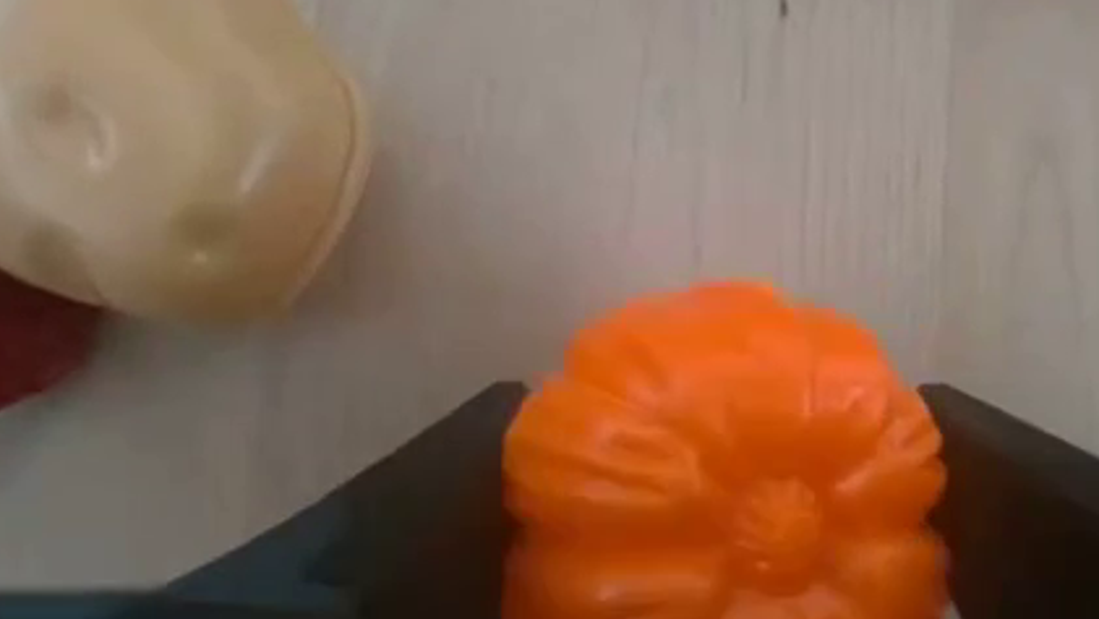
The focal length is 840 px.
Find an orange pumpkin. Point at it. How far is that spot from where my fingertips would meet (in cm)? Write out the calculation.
Where the fingertips would meet: pixel (704, 435), depth ≈ 10.9 cm
Orange pumpkin: pixel (727, 471), depth ≈ 8.5 cm
Ahead = object depth − fingertip depth = 8.5 − 10.9 = -2.4 cm
Right of the fingertips ≈ 0.0 cm
Down from the fingertips ≈ 0.0 cm
Total distance = √(ahead² + right² + down²) = √((-2.4)² + 0.0² + 0.0²) = 2.4 cm
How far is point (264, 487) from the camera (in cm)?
11.3
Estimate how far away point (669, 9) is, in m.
0.126
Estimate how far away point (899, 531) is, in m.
0.088
